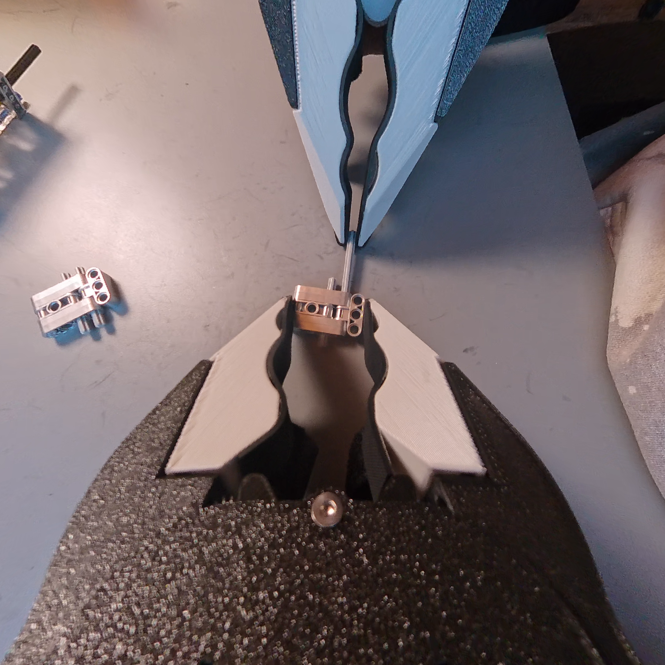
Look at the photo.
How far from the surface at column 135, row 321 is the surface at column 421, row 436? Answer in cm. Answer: 15.9 centimetres.
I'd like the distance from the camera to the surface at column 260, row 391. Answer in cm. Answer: 8.3 centimetres.
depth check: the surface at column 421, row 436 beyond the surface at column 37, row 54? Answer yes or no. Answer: No.
